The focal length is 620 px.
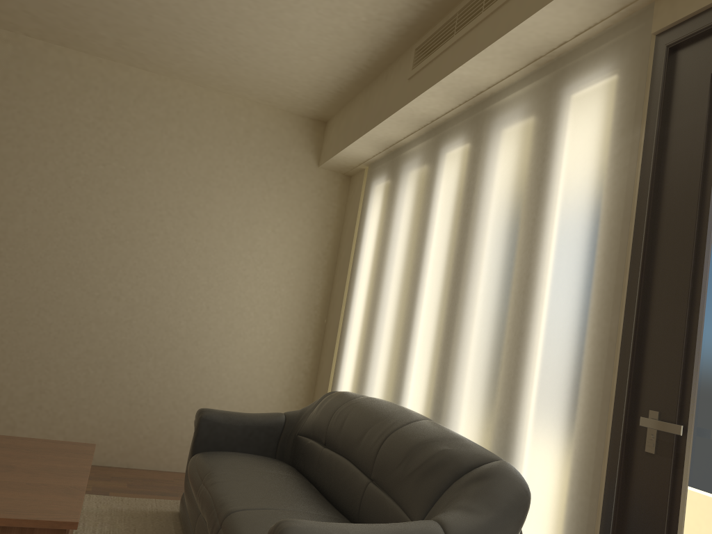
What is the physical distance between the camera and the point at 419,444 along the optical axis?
2.50 metres

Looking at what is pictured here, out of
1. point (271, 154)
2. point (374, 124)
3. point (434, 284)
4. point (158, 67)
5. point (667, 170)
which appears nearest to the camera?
point (667, 170)

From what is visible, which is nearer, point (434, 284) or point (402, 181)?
point (434, 284)

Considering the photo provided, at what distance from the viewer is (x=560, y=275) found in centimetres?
243

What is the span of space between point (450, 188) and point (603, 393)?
65.3 inches

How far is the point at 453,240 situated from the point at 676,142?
1.39m

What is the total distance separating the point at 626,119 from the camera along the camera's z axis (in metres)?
2.25

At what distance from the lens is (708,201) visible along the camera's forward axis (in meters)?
1.93

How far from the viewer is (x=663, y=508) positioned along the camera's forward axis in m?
1.84

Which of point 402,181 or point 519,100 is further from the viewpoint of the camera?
point 402,181

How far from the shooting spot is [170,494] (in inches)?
162

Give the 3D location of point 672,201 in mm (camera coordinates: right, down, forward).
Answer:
(1045, -215, 2039)

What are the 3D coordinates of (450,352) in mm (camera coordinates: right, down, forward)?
(477, 435, 3120)

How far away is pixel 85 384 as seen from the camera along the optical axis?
4530mm

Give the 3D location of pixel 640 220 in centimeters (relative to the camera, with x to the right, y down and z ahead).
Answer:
(98, -16, 212)

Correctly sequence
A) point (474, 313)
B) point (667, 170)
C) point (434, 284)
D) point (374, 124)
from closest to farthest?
point (667, 170), point (474, 313), point (434, 284), point (374, 124)

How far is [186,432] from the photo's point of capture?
476 centimetres

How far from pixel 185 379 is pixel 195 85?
2328 millimetres

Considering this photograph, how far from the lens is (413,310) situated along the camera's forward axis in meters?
3.62

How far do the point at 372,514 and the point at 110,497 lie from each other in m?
2.09

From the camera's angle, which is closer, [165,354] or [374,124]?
[374,124]

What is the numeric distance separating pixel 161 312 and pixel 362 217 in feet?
5.62

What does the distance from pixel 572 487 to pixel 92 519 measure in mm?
2614
